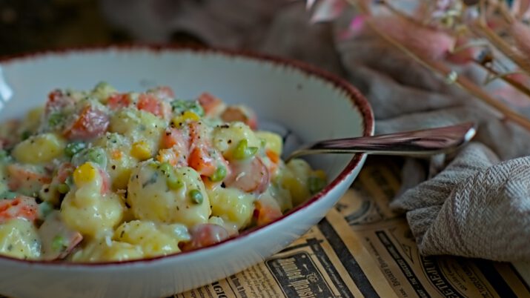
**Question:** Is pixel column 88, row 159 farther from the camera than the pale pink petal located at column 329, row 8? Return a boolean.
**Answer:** False

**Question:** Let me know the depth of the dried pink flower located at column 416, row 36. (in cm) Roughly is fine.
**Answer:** 64

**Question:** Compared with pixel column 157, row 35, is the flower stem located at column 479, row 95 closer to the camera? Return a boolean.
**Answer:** True

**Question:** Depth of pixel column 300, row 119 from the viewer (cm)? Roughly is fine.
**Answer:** 66

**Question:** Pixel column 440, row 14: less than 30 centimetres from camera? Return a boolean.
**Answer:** False

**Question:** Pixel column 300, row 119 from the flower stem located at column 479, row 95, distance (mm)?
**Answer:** 111

